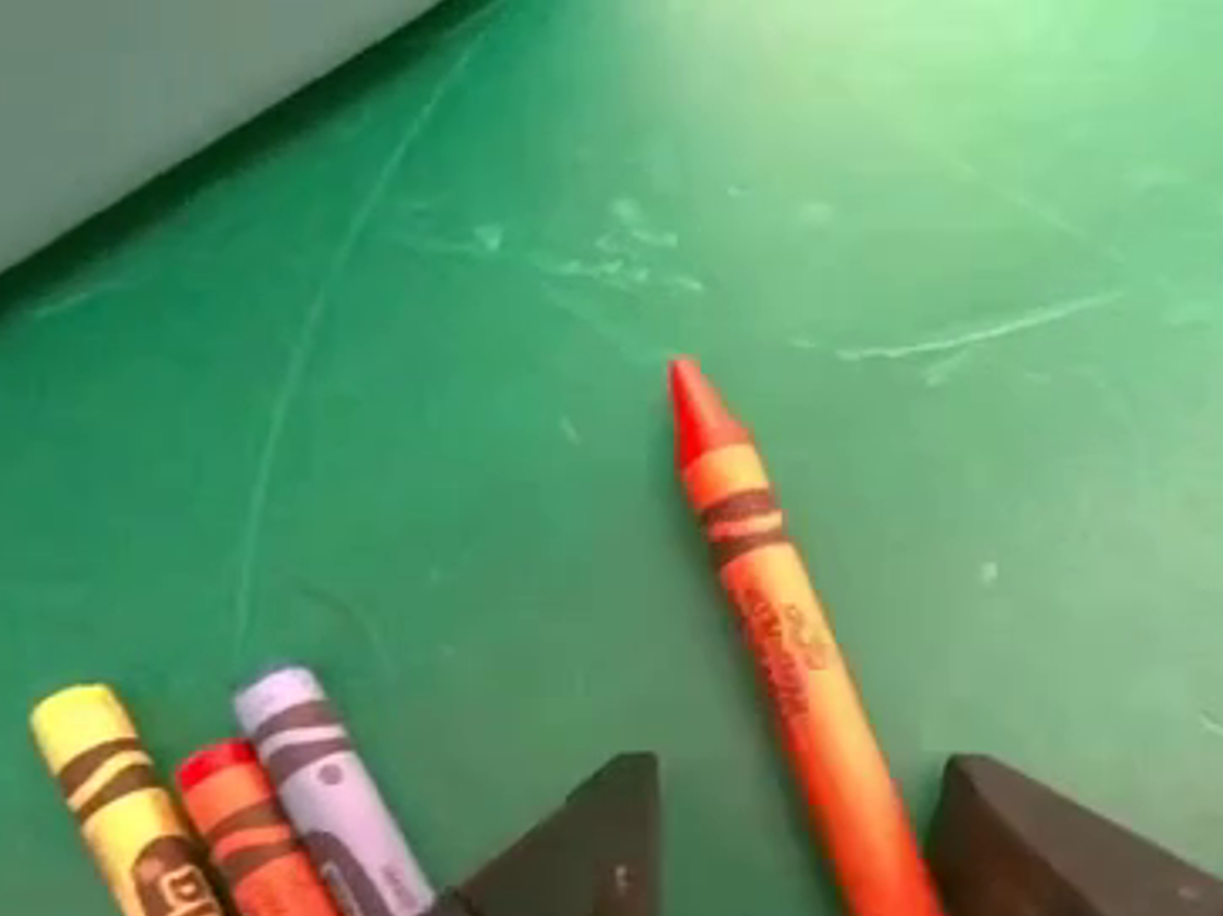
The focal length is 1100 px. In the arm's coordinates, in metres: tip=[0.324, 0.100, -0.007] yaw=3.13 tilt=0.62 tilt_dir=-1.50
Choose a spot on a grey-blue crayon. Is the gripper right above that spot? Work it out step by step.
Grey-blue crayon: pixel (284, 708)
Going straight down, the gripper lands at: (811, 802)
Gap right in the image ≈ -0.054 m
Gap up in the image ≈ 0.009 m
Image right, in the arm's axes = (cos(yaw), sin(yaw)) = (cos(3.13), sin(3.13)) = (-1.000, 0.012)
Image up, in the arm's axes = (-sin(yaw), cos(yaw)) = (-0.012, -1.000)
Move = gap right * image right + gap up * image up = -0.054 * (-1.000, 0.012) + 0.009 * (-0.012, -1.000) = (0.054, -0.010) m
Goal = tip + move = (0.324, 0.100) + (0.054, -0.010) = (0.378, 0.090) m
Distance to move = sqrt(0.054^2 + (-0.010)^2) = 0.055 m
Lined up (within 0.02 m)? 0.055 >= 0.02, so no
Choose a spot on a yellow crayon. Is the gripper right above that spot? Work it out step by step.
Yellow crayon: pixel (143, 850)
Going straight down, the gripper lands at: (811, 802)
Gap right in the image ≈ -0.067 m
Gap up in the image ≈ -0.005 m
Image right, in the arm's axes = (cos(yaw), sin(yaw)) = (cos(3.13), sin(3.13)) = (-1.000, 0.012)
Image up, in the arm's axes = (-sin(yaw), cos(yaw)) = (-0.012, -1.000)
Move = gap right * image right + gap up * image up = -0.067 * (-1.000, 0.012) + (-0.005) * (-0.012, -1.000) = (0.067, 0.004) m
Goal = tip + move = (0.324, 0.100) + (0.067, 0.004) = (0.391, 0.104) m
Distance to move = sqrt(0.067^2 + 0.004^2) = 0.067 m
Lined up (within 0.02 m)? 0.067 >= 0.02, so no
